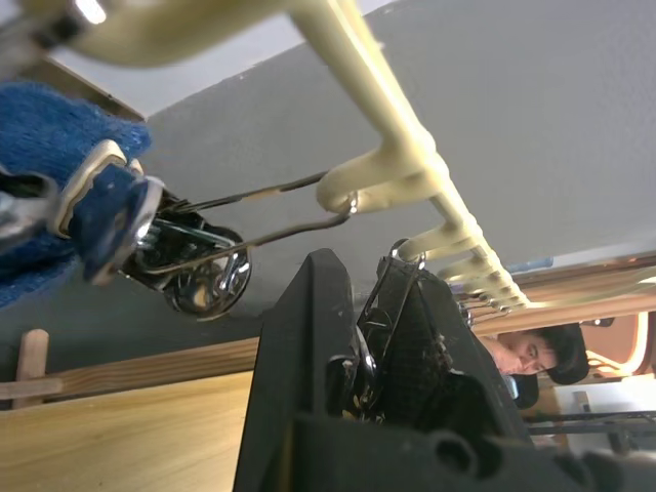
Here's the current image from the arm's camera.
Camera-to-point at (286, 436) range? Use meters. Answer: 0.050
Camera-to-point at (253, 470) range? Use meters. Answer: 0.057
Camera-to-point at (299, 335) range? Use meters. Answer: 0.068
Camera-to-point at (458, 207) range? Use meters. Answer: 0.093
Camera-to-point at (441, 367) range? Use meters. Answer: 0.065
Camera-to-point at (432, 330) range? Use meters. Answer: 0.070
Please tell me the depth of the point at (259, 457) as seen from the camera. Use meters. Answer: 0.058
